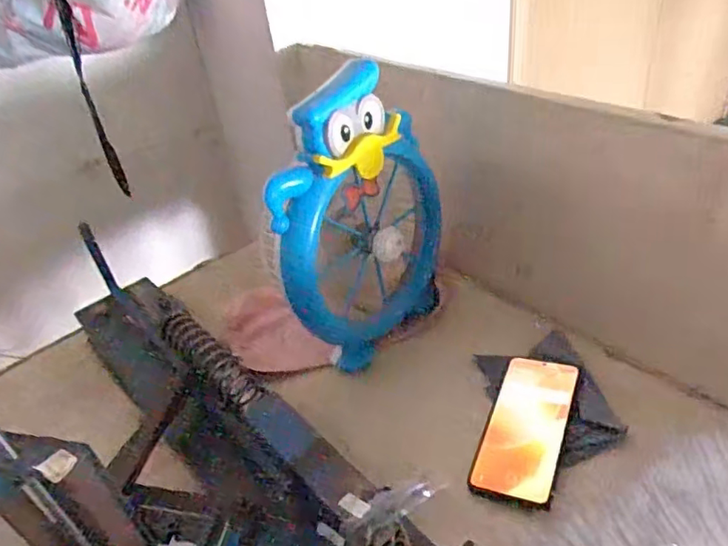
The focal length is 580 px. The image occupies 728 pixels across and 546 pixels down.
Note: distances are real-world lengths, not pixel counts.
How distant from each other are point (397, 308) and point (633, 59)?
1.80 meters

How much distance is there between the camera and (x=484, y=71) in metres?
1.53

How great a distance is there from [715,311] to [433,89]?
1.295 feet

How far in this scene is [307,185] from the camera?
552 millimetres

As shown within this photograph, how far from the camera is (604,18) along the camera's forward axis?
6.269 ft

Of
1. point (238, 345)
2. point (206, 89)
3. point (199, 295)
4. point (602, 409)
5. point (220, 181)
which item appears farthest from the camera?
point (220, 181)

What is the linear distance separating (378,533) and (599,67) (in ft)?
6.52

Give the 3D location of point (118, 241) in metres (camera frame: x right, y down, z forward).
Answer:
(-0.458, -0.059, 1.099)

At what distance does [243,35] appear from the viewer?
1110 mm

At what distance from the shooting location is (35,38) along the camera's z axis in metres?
0.76

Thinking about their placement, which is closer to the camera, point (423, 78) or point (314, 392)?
point (314, 392)

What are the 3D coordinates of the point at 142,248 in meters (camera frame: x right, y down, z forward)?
(-0.432, -0.048, 1.147)

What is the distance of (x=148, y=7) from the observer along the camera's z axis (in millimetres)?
810

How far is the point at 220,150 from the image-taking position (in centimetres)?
120.3

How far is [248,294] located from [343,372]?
19.8cm

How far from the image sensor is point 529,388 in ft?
1.91

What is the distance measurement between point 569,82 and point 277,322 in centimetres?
156.4

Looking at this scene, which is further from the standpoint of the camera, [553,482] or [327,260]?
[327,260]

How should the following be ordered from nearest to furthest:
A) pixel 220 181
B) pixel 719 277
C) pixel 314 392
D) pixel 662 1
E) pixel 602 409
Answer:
pixel 719 277, pixel 602 409, pixel 314 392, pixel 220 181, pixel 662 1

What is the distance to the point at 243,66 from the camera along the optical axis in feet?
3.76

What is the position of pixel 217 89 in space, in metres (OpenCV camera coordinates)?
(-0.284, -0.356, 1.137)

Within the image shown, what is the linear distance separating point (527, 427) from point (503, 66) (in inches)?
49.86

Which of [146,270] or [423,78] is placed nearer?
[423,78]
